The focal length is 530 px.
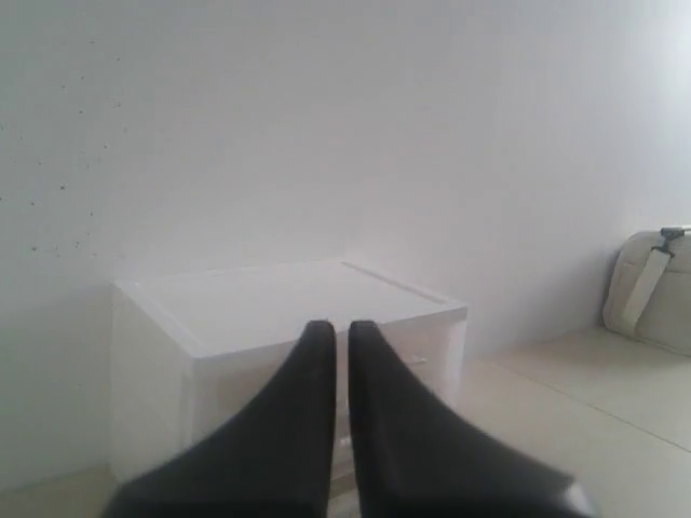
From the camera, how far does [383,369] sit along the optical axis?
0.088 meters

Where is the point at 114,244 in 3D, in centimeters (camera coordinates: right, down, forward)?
(-26.3, 1.1, 61.5)

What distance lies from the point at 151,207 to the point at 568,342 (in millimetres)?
906

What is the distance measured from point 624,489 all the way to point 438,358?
0.289 m

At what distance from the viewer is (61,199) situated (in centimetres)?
57.6

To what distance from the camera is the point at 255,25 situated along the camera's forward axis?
66.0 centimetres

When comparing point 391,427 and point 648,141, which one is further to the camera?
point 648,141

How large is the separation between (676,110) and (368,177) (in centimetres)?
94.1

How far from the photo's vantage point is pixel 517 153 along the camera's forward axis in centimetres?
99.5

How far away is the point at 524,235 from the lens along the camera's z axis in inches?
41.36

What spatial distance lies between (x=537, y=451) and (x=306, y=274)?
1.303 feet

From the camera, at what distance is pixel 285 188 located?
0.730 m

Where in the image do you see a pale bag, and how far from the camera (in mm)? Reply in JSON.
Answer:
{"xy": [648, 292], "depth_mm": 1201}

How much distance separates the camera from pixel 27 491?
0.600 meters

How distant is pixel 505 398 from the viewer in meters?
0.879

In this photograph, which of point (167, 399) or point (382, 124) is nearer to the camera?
point (167, 399)

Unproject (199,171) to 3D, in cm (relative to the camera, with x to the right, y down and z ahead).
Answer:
(-17.8, -7.9, 65.6)

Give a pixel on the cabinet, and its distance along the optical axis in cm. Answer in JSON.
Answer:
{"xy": [293, 325], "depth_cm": 53.5}

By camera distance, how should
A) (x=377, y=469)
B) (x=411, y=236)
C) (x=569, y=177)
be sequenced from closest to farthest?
1. (x=377, y=469)
2. (x=411, y=236)
3. (x=569, y=177)
